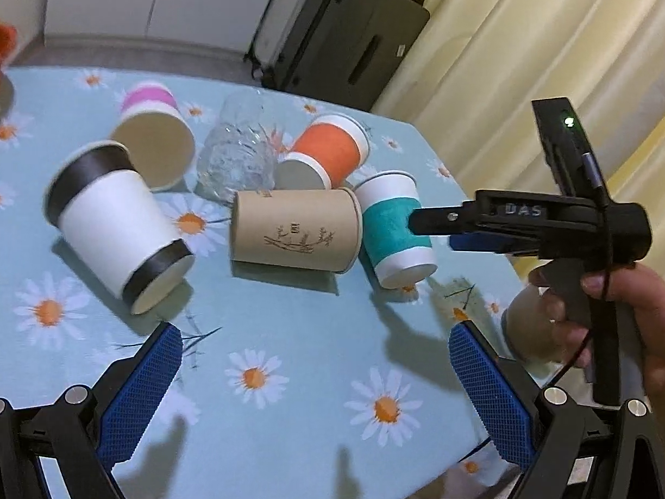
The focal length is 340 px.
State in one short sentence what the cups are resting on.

The cups are on a light blue tablecloth with a daisy print.

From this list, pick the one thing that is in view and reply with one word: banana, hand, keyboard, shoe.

Hand

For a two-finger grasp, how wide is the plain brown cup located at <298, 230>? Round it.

Roughly 6 cm.

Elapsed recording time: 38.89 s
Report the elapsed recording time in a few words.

38.89 s

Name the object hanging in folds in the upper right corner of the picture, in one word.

Curtain

